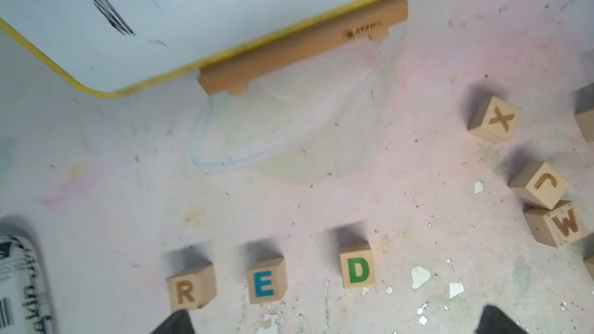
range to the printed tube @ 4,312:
27.5 cm
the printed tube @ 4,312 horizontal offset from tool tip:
29.9 cm left
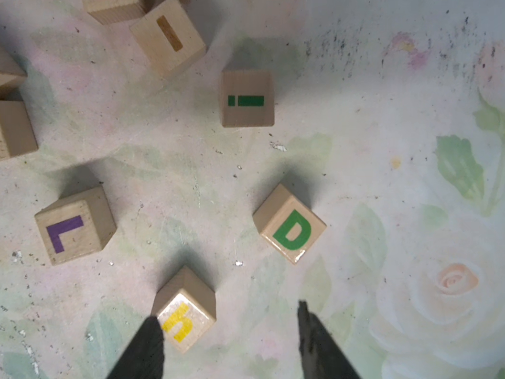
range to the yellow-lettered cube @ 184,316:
19.1 cm
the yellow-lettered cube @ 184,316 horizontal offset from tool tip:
2.3 cm left
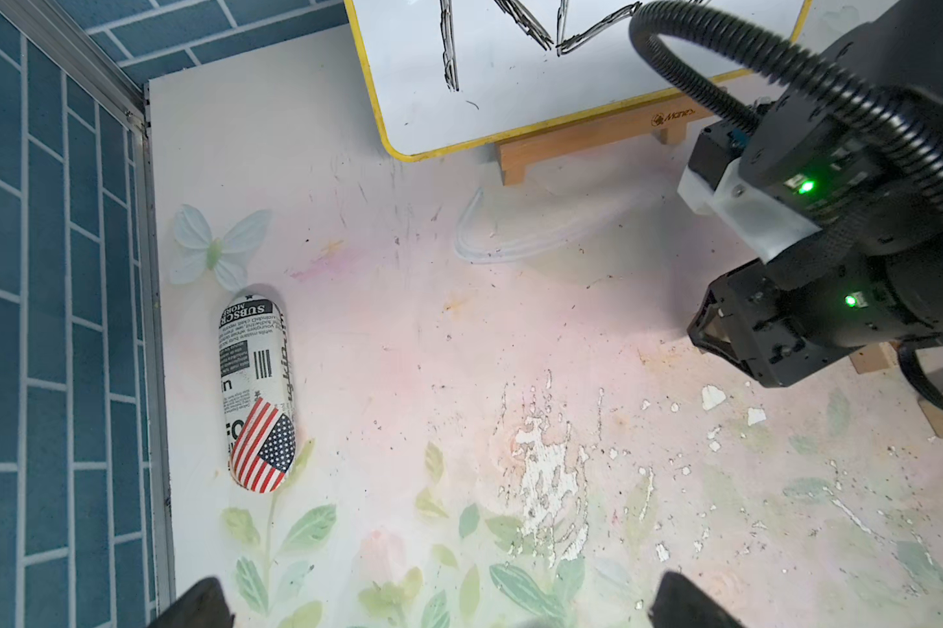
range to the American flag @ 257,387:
37.0 cm
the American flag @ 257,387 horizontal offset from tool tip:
15.4 cm left
